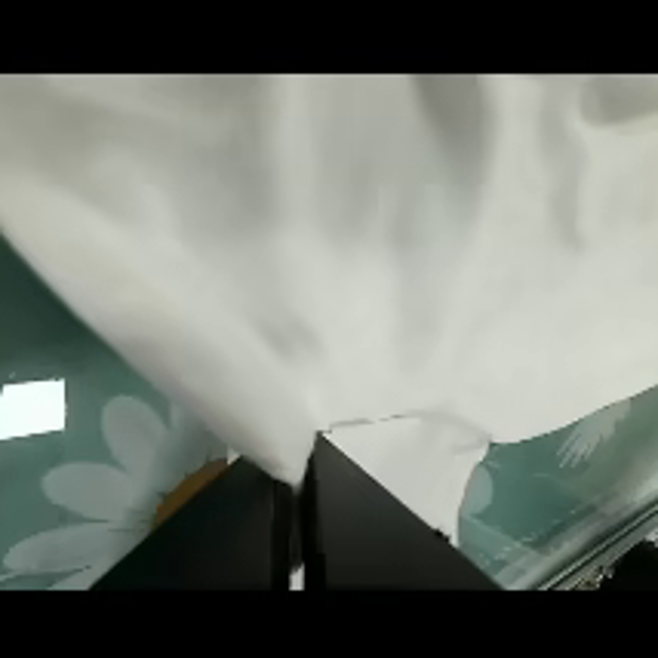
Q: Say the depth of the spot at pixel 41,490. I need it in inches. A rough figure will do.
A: 7 inches
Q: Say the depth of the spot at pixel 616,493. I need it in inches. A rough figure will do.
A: 23 inches
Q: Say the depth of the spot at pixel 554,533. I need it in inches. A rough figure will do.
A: 20 inches
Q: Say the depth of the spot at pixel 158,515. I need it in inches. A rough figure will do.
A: 8 inches
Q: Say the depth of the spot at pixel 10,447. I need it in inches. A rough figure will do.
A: 6 inches
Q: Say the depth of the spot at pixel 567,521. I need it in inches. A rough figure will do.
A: 20 inches
